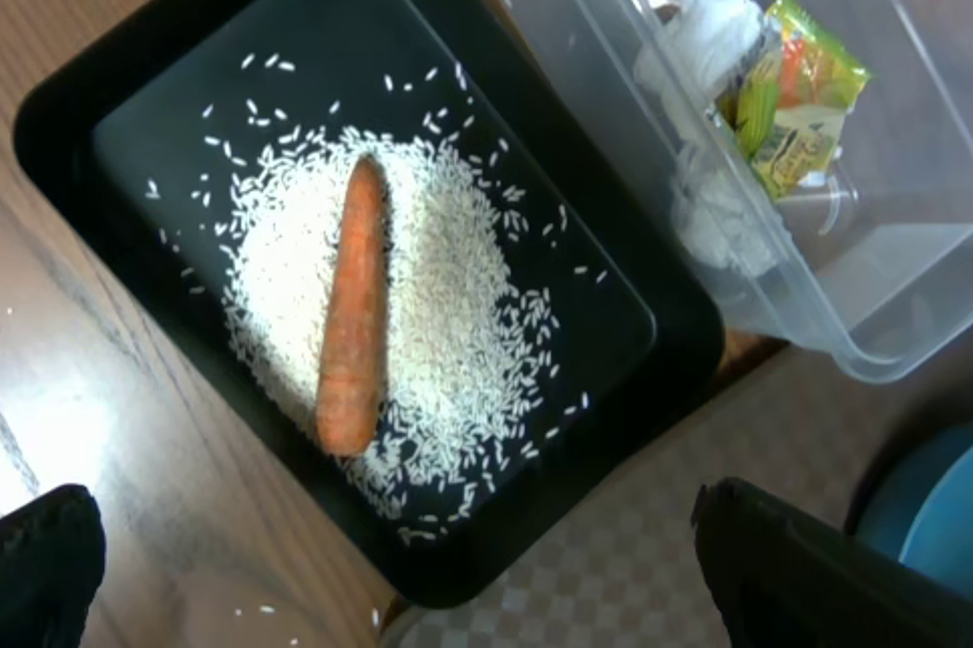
1. How far does the hand have to reach forward to get level with the black tray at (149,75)? A rough figure will do. Say it as you would aloud.
Twenty-three centimetres
2. Q: in the tool frame, how should the end effector translate to align with the black tray? A rough figure will do. Say it as you would aloud.
Eleven centimetres left; three centimetres up
3. What's the offset between my fingertips and the snack wrapper, per axis of my own frame? A rough figure will do. Say it as you would aloud.
Seventeen centimetres right; two centimetres up; twenty-one centimetres forward
4. left or right of the gripper, the sausage?
Left
5. Along the approach direction, how far must the gripper still advance to reach the sausage? A rough figure will do. Say it as you would aloud.
Eighteen centimetres
